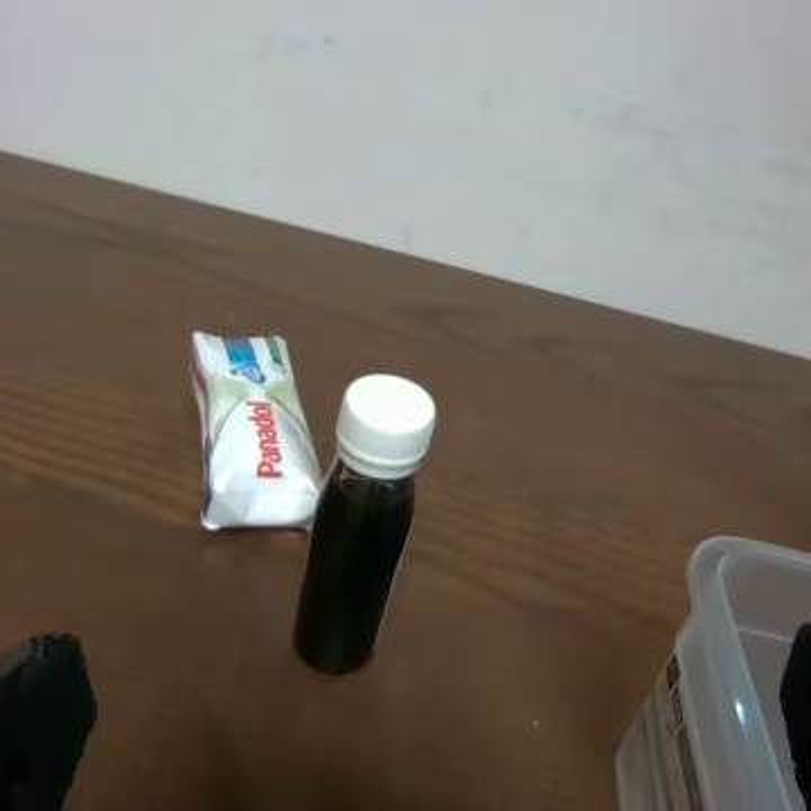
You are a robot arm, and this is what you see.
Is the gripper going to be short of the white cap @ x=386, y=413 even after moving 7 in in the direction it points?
No.
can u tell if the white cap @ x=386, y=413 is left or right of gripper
It's left for the white cap @ x=386, y=413.
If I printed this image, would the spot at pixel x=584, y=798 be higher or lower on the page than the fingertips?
The spot at pixel x=584, y=798 is lower in the image.
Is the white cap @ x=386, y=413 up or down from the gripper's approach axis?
You'd move down.
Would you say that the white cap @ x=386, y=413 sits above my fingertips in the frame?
Yes.
